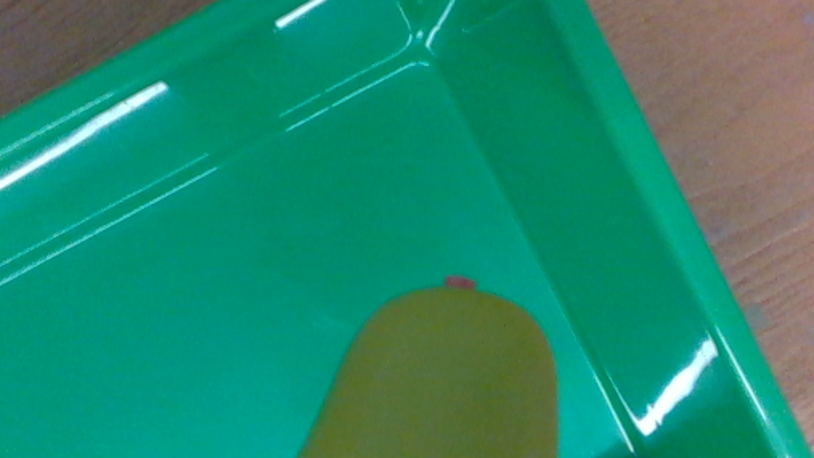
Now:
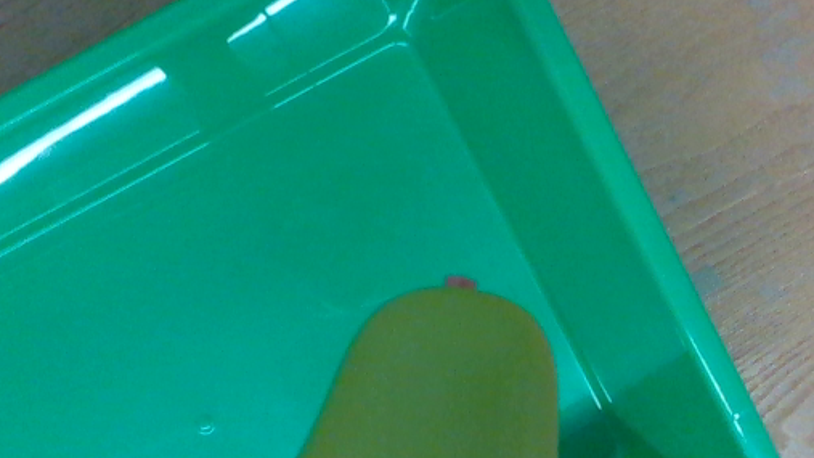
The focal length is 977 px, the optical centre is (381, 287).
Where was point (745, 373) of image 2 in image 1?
[793, 415]
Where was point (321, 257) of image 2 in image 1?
[335, 294]
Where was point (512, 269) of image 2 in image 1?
[542, 306]
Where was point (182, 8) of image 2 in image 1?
[185, 31]
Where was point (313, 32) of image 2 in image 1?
[329, 52]
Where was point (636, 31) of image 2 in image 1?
[679, 49]
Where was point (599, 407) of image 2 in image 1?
[632, 451]
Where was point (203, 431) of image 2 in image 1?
out of view
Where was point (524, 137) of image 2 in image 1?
[562, 169]
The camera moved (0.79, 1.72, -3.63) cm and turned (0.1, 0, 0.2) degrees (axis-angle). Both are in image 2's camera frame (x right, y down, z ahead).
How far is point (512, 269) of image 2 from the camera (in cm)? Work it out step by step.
In image 1: (542, 306)
Lens distortion: small
Without the rotation = (542, 306) rotated by (-0.1, 0, -0.2) degrees = (542, 307)
Disparity in y = 307 - 269 = 38 px
Pixels from centre = 307 - 287 = 20 px
Depth = (focal length * move down - pixels from centre * move ahead) / disparity = (977 * 1.72 - 20 * (-3.63)) / 38 = (1680.44 - (-72.6)) / 38 = 1753.04 / 38 = 46.1 cm
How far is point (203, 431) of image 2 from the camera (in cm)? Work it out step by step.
In image 1: out of view, so can't triangulate
Estimated depth: about 46.7 cm
